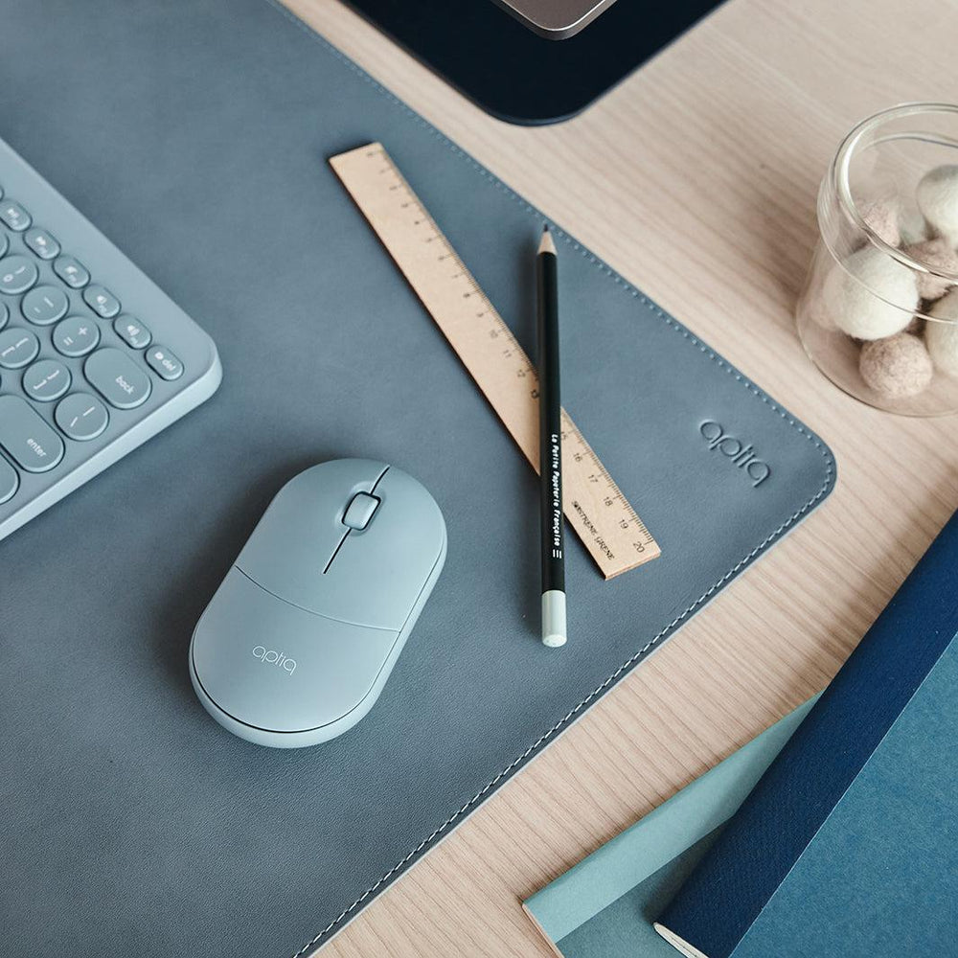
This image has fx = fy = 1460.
Can you tell how far the white felt ball near [870, 295] is from the camera, in centimetres? Answer: Maybe 54.1 cm.
What's the straight distance from the black pencil near [550, 447] over to the wooden ruler near [490, 353], in centimetres? Answer: Around 5.1 cm.
How far is the light blue wireless mouse from where the picture was taken, in centimetres? Answer: Around 49.0 cm.
